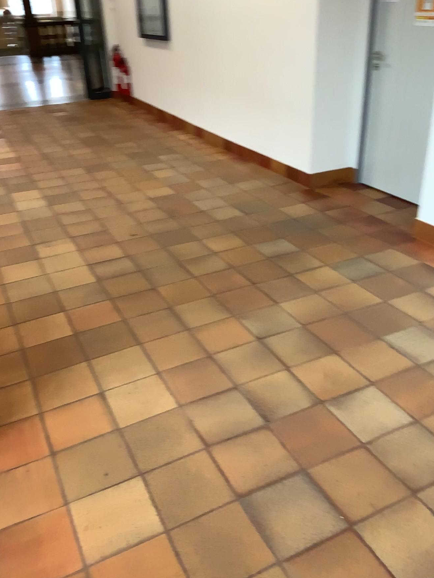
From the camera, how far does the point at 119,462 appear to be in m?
1.88

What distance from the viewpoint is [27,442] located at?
1980 mm

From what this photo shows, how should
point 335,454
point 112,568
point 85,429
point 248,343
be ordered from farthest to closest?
point 248,343, point 85,429, point 335,454, point 112,568

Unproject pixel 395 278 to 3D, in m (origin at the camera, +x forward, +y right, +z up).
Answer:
(2.99, 1.01, 0.06)

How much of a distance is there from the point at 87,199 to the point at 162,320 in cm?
205

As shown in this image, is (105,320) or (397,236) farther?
(397,236)

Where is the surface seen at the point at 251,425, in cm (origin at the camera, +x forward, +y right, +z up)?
(202, 13, -52)

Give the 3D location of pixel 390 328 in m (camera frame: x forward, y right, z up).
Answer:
(2.55, 0.84, -0.19)

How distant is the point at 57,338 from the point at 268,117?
2839mm

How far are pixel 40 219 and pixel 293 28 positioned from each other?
2386 mm

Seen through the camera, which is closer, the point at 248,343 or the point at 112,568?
the point at 112,568

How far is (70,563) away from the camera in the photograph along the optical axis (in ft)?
5.10

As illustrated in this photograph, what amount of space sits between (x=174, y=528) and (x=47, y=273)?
6.49 ft

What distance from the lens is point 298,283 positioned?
9.79ft

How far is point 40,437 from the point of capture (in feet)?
6.56

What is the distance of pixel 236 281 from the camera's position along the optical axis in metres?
3.03

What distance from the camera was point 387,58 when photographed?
3717 millimetres

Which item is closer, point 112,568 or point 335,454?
point 112,568

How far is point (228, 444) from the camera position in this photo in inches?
76.1

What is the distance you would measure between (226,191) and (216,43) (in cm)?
158

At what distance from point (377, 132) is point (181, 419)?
2.92 meters

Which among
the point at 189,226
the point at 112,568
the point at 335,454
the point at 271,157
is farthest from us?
the point at 271,157

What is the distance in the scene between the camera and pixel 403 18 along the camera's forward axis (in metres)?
3.51
